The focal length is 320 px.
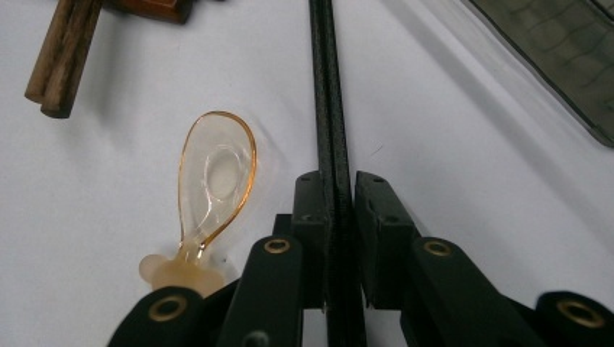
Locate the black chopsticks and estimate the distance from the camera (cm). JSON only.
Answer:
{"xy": [329, 109], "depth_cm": 11.7}

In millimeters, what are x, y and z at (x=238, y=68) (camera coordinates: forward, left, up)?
(128, 28, 43)

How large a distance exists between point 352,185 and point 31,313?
10.9cm

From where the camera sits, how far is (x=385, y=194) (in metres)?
0.082

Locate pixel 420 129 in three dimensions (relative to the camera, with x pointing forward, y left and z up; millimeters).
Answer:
(122, -44, 17)

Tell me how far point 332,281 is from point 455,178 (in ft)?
0.213

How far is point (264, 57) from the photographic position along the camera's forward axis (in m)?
0.129

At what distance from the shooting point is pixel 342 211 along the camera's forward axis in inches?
3.50

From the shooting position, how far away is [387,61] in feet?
0.428

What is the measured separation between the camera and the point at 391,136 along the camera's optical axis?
121 mm

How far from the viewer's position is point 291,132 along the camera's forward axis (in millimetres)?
120

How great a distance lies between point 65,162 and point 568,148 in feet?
0.623

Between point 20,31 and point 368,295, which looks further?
point 20,31

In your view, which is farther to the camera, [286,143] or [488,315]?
[286,143]

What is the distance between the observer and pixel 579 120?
12.3 cm

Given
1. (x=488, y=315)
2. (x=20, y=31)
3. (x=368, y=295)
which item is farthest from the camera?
(x=20, y=31)

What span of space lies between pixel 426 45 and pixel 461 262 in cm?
10.2

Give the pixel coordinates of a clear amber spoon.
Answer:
(213,181)

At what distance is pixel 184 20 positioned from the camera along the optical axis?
134mm
